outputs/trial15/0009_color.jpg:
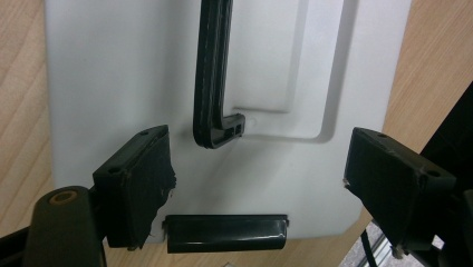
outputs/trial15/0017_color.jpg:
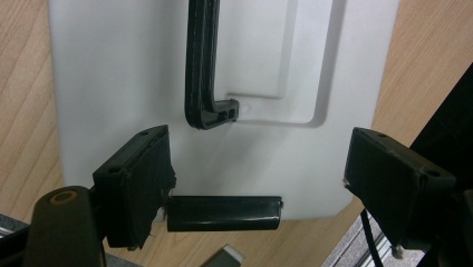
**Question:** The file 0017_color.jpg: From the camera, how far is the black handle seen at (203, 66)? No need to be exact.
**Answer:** ~87 millimeters

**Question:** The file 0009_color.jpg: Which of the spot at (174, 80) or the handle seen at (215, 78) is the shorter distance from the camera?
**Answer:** the handle seen at (215, 78)

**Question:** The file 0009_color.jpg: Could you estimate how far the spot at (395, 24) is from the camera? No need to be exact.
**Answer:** ~131 millimeters

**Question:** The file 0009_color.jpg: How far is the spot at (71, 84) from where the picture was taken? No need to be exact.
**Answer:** ~109 millimeters

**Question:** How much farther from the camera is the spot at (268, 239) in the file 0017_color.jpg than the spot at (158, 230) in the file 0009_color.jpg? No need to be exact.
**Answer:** 48 millimeters

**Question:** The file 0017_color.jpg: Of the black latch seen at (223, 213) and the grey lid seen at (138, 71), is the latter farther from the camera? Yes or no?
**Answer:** no

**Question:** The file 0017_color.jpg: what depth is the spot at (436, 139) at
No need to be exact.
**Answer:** ~270 millimeters

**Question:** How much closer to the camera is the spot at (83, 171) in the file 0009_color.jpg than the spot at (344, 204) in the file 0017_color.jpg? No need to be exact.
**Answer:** 40 millimeters

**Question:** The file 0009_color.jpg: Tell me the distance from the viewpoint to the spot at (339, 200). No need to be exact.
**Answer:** ~148 millimeters

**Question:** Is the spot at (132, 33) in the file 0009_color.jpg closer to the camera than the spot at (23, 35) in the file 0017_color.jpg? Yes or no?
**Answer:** yes

